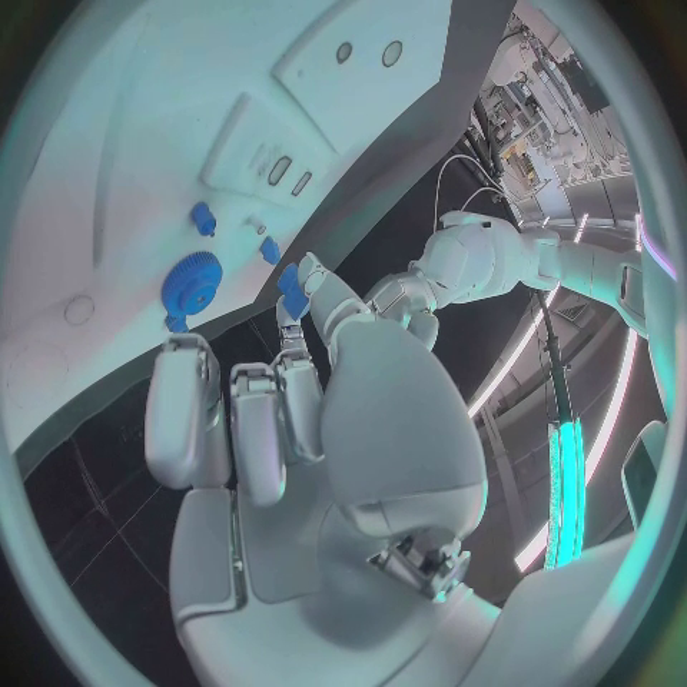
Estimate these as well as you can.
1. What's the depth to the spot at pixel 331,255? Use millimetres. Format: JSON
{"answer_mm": 488}
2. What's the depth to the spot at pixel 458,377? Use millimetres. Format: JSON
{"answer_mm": 1047}
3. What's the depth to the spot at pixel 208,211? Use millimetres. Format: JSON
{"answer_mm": 103}
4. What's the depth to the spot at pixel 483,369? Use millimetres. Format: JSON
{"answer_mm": 1065}
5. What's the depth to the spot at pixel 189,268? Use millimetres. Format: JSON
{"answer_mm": 124}
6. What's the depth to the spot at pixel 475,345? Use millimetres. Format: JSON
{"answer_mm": 1037}
